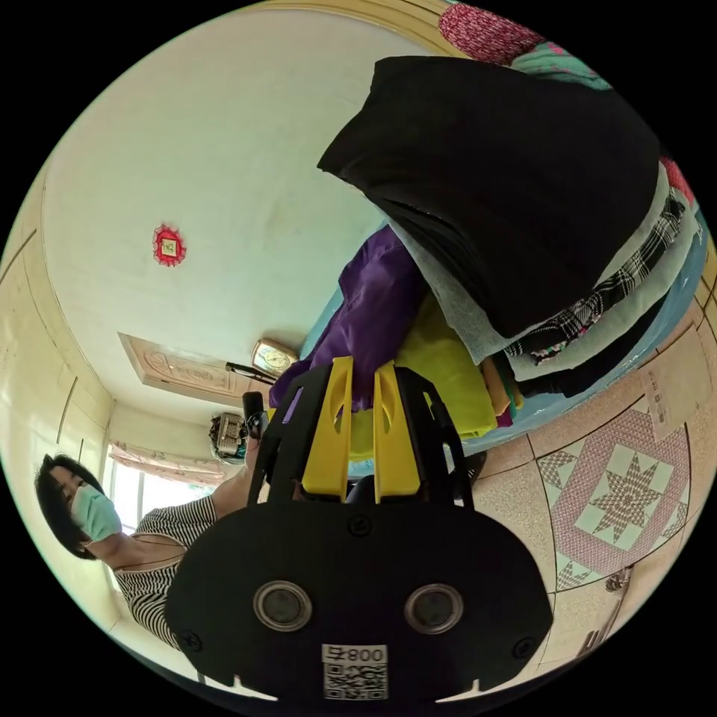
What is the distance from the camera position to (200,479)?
7.729 ft

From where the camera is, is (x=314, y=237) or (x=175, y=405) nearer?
(x=314, y=237)

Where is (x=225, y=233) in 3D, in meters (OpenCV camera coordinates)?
(-0.694, -0.656, 0.809)

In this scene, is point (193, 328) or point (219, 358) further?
point (219, 358)

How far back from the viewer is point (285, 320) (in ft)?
4.53

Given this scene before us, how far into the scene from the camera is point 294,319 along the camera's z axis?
1.38 metres

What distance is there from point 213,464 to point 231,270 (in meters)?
3.13

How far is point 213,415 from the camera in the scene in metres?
2.60

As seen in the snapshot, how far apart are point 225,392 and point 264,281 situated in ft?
6.19

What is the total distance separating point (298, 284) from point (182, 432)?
3.33 m

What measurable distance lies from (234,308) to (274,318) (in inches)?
11.35

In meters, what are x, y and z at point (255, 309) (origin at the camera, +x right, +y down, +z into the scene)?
(-0.709, -0.353, 1.262)

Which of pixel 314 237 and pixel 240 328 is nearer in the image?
pixel 314 237

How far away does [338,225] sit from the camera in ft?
2.98

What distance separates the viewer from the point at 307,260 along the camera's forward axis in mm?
1043

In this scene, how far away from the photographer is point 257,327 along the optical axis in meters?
1.40

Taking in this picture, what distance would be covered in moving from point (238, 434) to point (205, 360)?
1.32m

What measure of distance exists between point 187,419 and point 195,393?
1028 millimetres

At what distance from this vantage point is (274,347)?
59.45 inches

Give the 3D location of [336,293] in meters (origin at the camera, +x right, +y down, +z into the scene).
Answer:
(-0.155, -0.411, 1.205)

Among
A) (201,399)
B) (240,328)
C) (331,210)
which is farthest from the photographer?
(201,399)

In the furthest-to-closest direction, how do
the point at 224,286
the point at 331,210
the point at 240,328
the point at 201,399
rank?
1. the point at 201,399
2. the point at 240,328
3. the point at 224,286
4. the point at 331,210

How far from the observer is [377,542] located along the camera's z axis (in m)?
0.04
